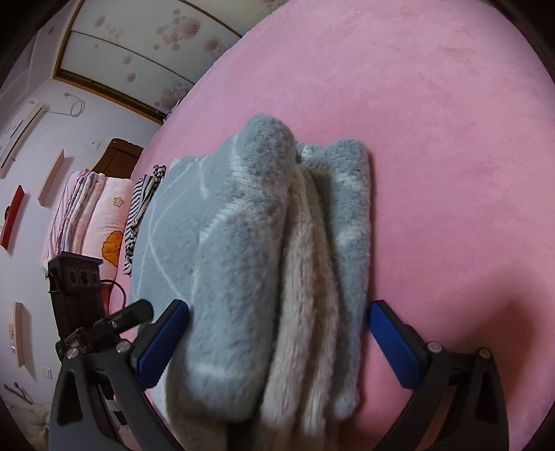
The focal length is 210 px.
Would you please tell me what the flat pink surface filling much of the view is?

It is a bed covered with a pink sheet.

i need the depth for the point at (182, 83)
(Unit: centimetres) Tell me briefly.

Its depth is about 160.3 centimetres.

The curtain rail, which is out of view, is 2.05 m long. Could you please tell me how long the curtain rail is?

The curtain rail is 2.05 m long.

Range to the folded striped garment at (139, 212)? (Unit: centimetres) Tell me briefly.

Estimated at 45.8 centimetres.

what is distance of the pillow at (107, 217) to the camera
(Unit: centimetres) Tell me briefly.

I'd estimate 86.9 centimetres.

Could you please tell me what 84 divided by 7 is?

It is 12.

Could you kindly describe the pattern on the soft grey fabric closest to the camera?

It has pale stripes on a fuzzy grey background.

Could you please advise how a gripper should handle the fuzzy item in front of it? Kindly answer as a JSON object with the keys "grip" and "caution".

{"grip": "Close gently on a thick fold and lift slowly", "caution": "Avoid pinching the sheet underneath or pulling the fabric out of its fold"}

